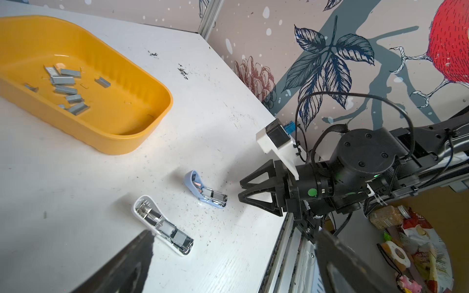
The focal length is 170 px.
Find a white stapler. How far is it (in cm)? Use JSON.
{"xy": [162, 225], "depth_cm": 24.4}
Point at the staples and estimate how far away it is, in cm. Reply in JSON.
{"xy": [66, 88], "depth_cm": 28.7}
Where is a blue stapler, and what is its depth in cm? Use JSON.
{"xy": [205, 190], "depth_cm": 31.7}
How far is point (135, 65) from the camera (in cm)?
32.5
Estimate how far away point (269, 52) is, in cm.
67.6
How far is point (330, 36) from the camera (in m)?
0.551
